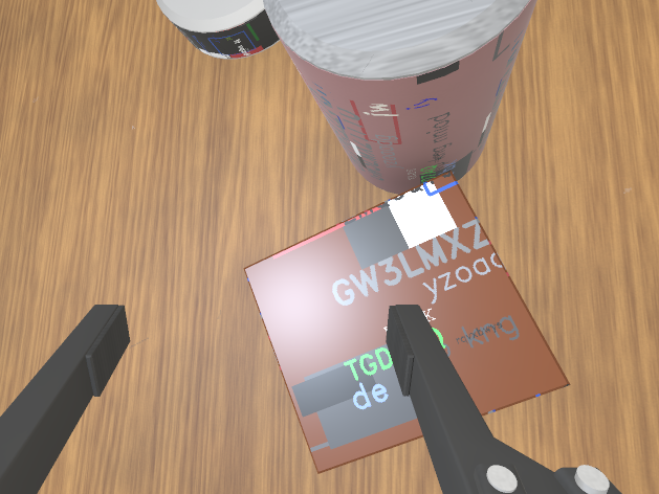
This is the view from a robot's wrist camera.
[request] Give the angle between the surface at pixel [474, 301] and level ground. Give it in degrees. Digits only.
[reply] 0
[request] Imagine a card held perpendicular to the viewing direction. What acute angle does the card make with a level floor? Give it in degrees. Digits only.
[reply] 14
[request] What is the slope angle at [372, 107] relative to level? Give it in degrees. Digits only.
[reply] 90
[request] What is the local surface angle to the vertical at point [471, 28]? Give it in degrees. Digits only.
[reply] 45
